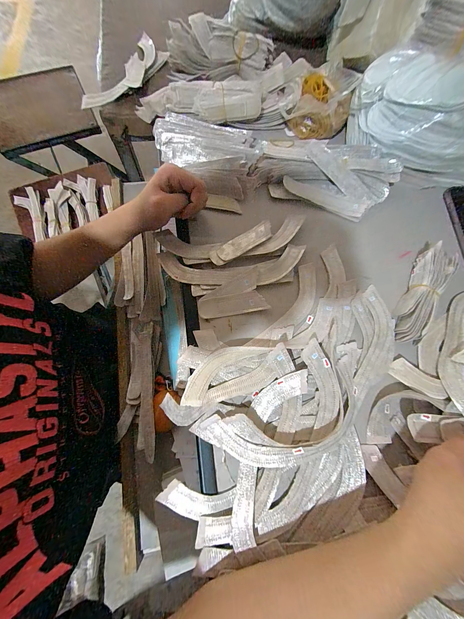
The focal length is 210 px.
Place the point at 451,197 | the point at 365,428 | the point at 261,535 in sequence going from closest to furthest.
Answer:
1. the point at 261,535
2. the point at 365,428
3. the point at 451,197

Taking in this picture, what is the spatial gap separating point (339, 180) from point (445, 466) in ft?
1.260

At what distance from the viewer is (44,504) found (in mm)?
218

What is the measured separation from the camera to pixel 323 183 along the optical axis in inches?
13.84

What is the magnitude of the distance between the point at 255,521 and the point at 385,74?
2.009ft

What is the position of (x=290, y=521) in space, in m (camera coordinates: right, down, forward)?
(0.064, 0.231, 0.233)

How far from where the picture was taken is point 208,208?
34.0cm

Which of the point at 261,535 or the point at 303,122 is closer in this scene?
the point at 261,535

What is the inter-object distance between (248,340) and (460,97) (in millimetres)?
421

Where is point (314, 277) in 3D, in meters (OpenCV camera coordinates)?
(0.121, -0.046, 0.313)

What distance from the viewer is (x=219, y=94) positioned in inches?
13.72

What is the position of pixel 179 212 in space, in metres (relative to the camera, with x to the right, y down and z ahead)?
(-0.069, -0.129, 0.282)

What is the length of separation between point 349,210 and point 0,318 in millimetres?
476

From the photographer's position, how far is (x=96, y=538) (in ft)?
2.666

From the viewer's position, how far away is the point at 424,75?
0.281 m

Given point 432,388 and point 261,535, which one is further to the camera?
point 432,388

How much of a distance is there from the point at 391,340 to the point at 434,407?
91 millimetres

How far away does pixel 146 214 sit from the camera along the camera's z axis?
284mm

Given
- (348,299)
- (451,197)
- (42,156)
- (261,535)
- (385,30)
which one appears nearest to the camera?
(261,535)

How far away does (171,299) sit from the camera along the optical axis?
15.96 inches

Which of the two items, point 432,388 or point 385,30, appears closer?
point 432,388

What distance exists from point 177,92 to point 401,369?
0.550 m

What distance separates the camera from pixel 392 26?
1.270ft
